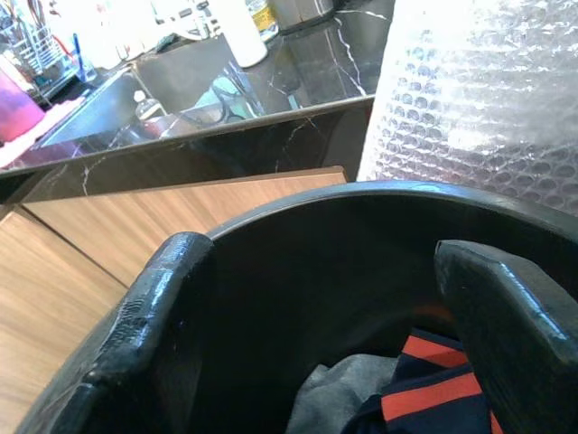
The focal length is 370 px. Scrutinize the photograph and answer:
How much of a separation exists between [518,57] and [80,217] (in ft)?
3.230

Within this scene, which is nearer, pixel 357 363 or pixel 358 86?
pixel 357 363

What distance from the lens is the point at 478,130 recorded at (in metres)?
0.175

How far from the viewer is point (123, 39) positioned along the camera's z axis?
1.017 metres

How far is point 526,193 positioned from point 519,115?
3.6cm

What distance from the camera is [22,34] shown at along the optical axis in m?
1.018

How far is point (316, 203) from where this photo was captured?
7.61 inches

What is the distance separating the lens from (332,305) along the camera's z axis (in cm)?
24.8

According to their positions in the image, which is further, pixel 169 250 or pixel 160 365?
pixel 169 250

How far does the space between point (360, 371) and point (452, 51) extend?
0.682 ft

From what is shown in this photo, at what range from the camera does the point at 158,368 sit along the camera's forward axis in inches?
2.37

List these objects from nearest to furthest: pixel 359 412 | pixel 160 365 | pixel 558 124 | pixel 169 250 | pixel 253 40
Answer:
pixel 160 365 < pixel 169 250 < pixel 558 124 < pixel 359 412 < pixel 253 40

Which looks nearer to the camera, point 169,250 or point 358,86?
point 169,250

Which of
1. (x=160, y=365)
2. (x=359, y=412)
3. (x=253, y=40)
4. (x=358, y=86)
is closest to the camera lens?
(x=160, y=365)

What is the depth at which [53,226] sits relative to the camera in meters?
0.960

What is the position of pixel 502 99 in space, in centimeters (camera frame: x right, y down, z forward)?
(9.4, -5.2, 16.3)

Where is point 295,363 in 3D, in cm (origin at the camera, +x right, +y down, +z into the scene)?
(0.2, 10.9, 26.9)

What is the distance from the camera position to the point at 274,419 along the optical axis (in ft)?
0.851

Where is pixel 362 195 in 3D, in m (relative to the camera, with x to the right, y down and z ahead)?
(0.034, -0.009, 0.179)

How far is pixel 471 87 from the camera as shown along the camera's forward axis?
0.556ft

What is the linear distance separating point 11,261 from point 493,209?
3.510 ft

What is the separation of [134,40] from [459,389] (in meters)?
1.130

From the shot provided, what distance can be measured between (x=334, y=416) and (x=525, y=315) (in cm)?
21.9
